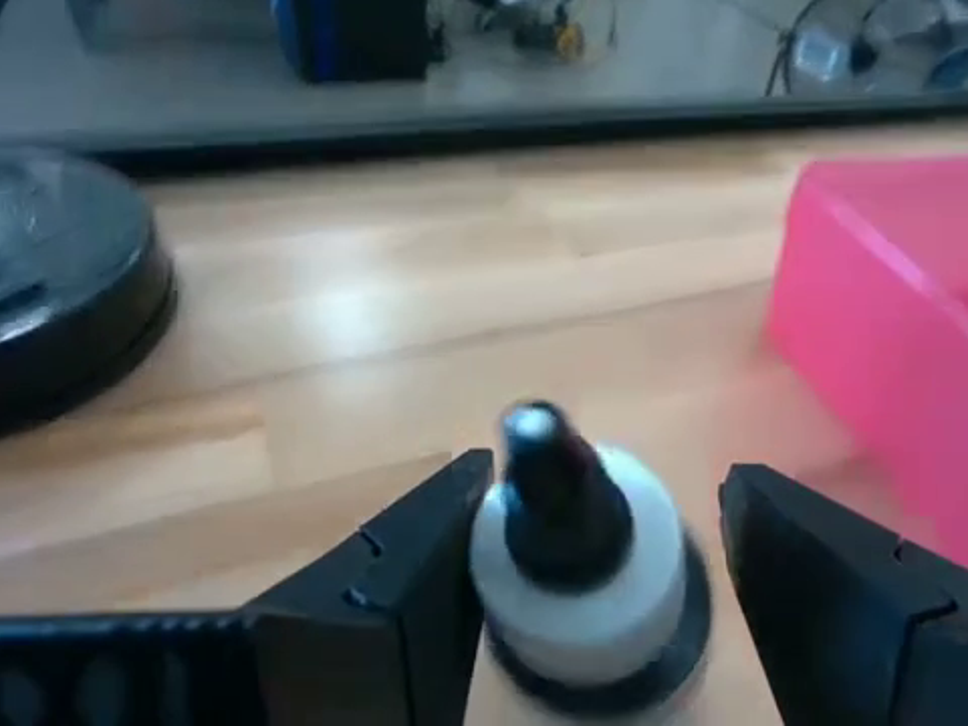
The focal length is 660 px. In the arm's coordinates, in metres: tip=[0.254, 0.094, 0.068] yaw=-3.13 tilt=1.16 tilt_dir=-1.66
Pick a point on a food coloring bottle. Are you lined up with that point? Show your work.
Food coloring bottle: pixel (573, 555)
Going straight down, the gripper lands at: (529, 668)
Error right in the image ≈ -0.012 m (measured in the arm's xy plane; from this camera angle, the point appears right of the landing spot)
Error up in the image ≈ -0.027 m (measured in the arm's xy plane; from this camera angle, the point appears above the landing spot)
Image right, in the arm's axes = (cos(yaw), sin(yaw)) = (cos(-3.13), sin(-3.13)) = (-1.000, -0.012)
Image up, in the arm's axes = (-sin(yaw), cos(yaw)) = (0.012, -1.000)
Move = error right · image right + error up · image up = -0.012 · (-1.000, -0.012) + (-0.027) · (0.012, -1.000) = (0.012, 0.027) m
Goal = tip + move = (0.254, 0.094) + (0.012, 0.027) = (0.266, 0.121) m
Distance to move = √(0.012² + 0.027²) = 0.030 m
Lined up (within 0.02 m)? 0.030 ≥ 0.02, so no
